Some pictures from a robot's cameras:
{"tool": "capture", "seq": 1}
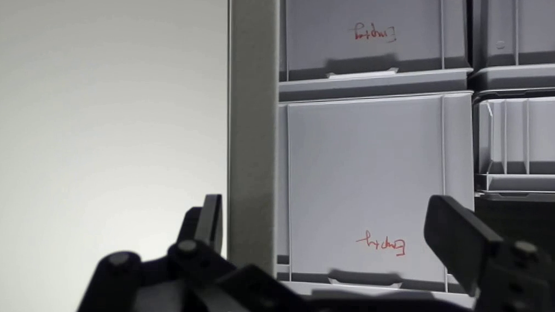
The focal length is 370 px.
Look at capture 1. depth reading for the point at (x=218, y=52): 0.780 meters.
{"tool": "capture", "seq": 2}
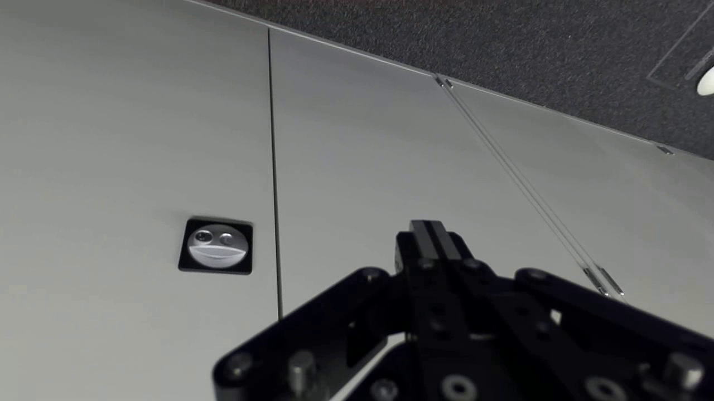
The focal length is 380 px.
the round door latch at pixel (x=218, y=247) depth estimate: 0.481 meters.
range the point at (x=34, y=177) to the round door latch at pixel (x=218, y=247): 0.246 meters.
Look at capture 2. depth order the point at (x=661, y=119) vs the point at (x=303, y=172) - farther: The point at (x=661, y=119).
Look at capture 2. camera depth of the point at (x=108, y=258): 0.436 meters.
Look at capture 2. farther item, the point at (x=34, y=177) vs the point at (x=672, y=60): The point at (x=672, y=60).
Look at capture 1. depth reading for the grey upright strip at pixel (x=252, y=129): 0.132 meters.
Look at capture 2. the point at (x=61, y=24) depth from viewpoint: 0.787 meters.
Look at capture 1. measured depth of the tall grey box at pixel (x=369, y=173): 0.756 meters.
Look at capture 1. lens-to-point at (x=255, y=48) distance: 0.132 meters.
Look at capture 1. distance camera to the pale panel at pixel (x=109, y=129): 0.829 meters.
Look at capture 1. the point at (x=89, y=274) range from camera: 0.838 meters.
